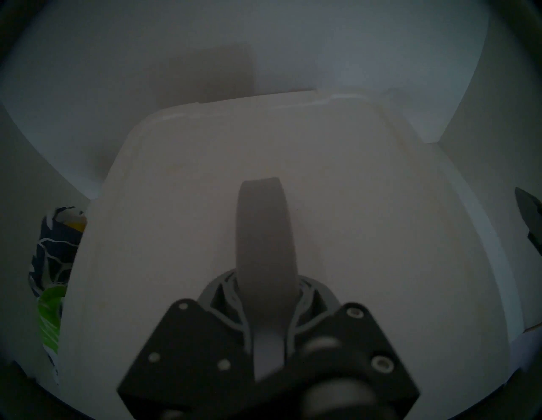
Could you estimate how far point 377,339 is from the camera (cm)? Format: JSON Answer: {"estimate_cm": 6.2}
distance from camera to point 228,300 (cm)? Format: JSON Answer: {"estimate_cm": 8.9}
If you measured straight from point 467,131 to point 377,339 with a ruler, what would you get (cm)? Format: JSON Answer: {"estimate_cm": 58.9}
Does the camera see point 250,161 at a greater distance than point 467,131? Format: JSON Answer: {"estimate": false}
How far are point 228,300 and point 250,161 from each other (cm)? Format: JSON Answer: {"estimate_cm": 15.4}
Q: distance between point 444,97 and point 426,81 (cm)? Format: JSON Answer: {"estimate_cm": 8.1}
